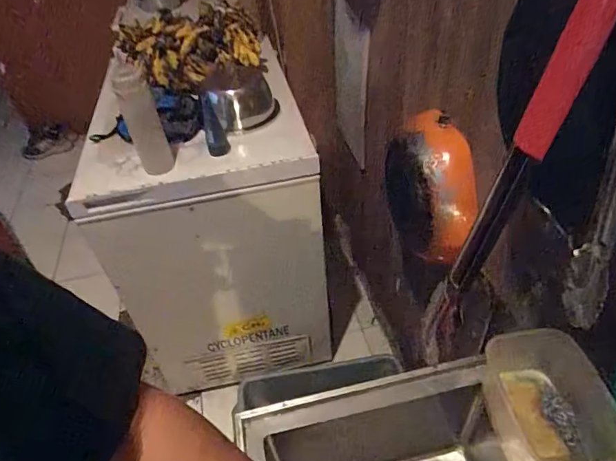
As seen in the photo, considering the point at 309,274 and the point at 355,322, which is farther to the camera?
the point at 355,322

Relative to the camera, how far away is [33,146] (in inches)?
89.91

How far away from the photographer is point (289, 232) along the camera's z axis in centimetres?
108.1

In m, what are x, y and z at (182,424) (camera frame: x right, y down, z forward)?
(-0.109, 0.169, 0.390)

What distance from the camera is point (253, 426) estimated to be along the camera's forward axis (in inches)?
25.39

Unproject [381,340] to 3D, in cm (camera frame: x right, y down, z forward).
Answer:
(24.9, 37.5, 152.0)

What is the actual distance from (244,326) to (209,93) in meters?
0.641

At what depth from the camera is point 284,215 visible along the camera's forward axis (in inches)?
41.18

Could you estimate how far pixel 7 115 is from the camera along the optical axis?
7.275 ft

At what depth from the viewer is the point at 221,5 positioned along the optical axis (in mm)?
1127

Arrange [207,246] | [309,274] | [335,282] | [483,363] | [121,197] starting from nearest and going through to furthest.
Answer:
[483,363] → [121,197] → [207,246] → [309,274] → [335,282]

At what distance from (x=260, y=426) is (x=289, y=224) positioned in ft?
1.695

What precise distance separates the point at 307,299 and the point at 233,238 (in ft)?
1.009

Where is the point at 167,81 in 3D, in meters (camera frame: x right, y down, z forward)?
(-0.344, -0.364, 1.094)

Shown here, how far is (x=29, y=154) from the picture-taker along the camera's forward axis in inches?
90.29

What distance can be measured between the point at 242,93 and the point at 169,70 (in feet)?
0.672

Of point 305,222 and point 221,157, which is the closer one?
point 221,157

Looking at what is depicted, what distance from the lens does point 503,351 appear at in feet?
2.307

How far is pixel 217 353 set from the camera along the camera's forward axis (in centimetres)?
132.6

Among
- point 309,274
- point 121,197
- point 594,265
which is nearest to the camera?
point 594,265

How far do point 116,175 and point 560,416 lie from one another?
35.86 inches

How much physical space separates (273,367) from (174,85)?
866 mm

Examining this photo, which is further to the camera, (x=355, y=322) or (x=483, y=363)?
(x=355, y=322)
